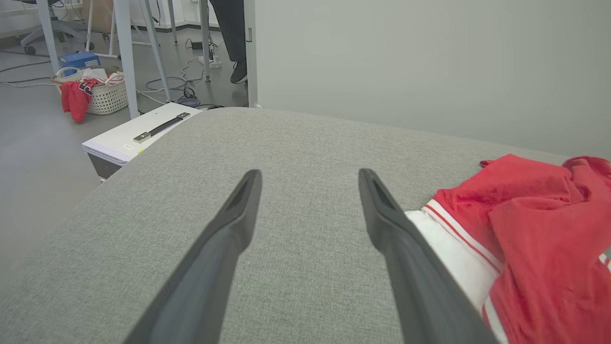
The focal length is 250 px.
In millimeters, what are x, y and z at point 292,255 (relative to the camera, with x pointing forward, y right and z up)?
(225, -12, -75)

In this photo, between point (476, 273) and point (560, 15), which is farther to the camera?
point (560, 15)

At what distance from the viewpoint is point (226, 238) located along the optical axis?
74mm

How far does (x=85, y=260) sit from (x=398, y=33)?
0.661 m

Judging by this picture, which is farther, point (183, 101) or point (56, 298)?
point (183, 101)

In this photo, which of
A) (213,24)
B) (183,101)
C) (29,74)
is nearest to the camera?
(183,101)

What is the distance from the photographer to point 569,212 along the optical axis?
0.772ft

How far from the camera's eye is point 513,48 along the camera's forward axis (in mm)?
515

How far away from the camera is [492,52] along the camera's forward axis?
52.8cm

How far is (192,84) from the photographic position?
1.483m

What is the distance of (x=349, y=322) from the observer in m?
0.190

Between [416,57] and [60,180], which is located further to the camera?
[60,180]

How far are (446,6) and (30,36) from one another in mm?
2740

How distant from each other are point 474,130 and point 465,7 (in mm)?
299

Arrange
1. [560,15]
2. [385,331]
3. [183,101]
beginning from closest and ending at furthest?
[385,331] < [560,15] < [183,101]

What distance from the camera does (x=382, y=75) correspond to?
611mm

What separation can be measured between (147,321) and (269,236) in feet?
0.615

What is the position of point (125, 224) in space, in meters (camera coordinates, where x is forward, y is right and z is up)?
(0.241, -0.181, -0.053)

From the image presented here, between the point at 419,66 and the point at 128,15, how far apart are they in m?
0.954

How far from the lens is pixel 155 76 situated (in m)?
1.532

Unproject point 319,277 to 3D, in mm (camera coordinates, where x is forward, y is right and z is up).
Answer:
(212, 12, -89)

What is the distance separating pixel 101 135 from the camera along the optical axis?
2.228 feet

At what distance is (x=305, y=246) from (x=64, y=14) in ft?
9.925
